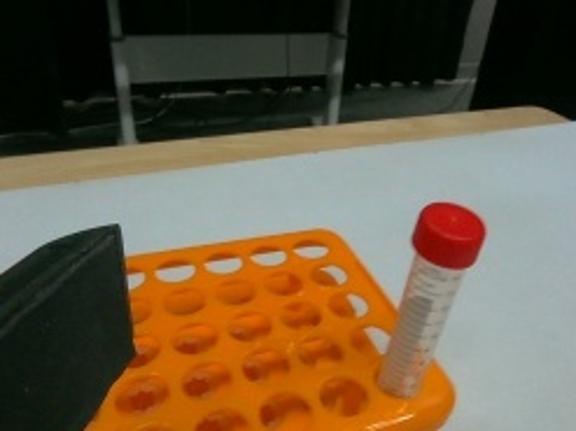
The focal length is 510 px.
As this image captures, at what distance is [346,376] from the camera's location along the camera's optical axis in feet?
0.626

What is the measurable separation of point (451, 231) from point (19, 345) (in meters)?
0.115

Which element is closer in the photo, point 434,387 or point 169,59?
point 434,387

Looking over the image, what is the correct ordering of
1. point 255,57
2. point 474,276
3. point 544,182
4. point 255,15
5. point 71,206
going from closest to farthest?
1. point 474,276
2. point 71,206
3. point 544,182
4. point 255,57
5. point 255,15

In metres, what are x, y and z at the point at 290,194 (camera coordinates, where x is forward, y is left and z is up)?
(0.399, -0.003, 0.016)

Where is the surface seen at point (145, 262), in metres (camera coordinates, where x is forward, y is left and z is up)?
(0.243, 0.066, -0.022)

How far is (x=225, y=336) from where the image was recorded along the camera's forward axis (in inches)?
8.13

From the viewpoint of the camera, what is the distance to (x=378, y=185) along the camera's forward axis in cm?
42.0

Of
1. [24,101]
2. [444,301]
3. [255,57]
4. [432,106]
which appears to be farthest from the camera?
[432,106]

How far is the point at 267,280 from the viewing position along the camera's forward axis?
239mm

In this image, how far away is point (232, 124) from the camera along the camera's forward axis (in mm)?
2040

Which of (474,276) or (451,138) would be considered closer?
(474,276)

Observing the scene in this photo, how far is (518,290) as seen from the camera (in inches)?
12.38

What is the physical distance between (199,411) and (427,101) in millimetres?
2449

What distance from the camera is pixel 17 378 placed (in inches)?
2.54

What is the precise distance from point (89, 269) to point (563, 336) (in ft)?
0.928

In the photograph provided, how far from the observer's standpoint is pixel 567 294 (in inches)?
12.29

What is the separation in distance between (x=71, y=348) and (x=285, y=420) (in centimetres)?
12.1

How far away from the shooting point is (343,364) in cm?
19.7

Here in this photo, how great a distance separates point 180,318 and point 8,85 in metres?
1.686

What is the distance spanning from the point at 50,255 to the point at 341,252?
19.1 cm

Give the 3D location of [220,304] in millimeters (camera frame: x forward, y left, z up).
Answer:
(222, 29, -39)

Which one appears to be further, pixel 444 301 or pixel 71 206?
pixel 71 206
